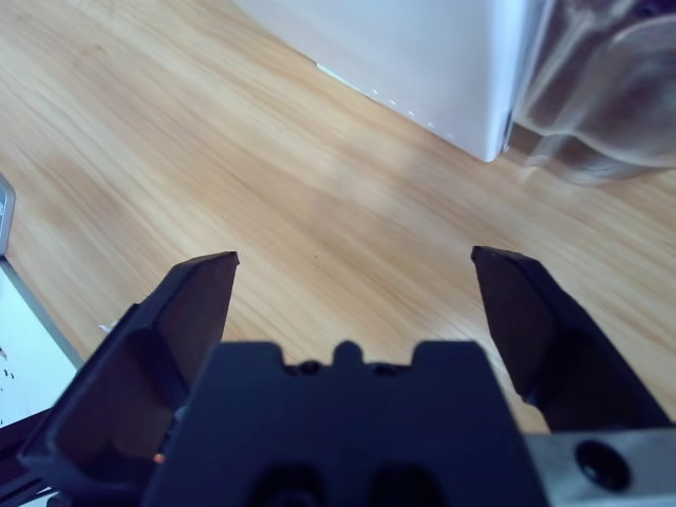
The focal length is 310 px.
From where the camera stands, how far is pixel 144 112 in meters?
0.27

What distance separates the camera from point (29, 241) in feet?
1.22

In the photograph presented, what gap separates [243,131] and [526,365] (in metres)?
0.23

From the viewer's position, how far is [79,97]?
0.30 m

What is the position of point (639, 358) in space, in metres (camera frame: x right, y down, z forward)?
(0.148, 0.046, 0.155)

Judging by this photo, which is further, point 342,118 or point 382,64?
point 342,118

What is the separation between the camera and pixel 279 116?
218mm

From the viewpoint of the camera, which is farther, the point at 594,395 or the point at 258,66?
the point at 258,66

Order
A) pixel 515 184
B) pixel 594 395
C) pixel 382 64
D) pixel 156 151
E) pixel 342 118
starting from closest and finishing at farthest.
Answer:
pixel 594 395
pixel 382 64
pixel 515 184
pixel 342 118
pixel 156 151

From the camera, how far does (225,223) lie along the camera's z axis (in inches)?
9.76

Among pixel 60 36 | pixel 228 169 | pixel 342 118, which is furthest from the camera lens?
pixel 60 36

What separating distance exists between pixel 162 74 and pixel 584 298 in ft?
1.11

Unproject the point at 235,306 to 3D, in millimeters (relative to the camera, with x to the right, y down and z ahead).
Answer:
(-91, 31, 255)

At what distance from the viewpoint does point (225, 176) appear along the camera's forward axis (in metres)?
0.24

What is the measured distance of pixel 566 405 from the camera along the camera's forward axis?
0.246 feet

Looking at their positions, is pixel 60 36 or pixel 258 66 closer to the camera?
pixel 258 66

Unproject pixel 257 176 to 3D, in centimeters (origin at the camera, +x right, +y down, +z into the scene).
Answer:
(-6.6, -6.7, 23.1)

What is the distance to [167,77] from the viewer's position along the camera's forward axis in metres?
0.25

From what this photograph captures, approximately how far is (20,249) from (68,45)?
0.25 metres

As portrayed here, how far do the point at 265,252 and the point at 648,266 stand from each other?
0.738 feet

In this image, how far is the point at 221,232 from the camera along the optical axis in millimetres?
251

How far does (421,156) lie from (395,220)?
40 millimetres

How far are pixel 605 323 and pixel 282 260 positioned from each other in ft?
0.65
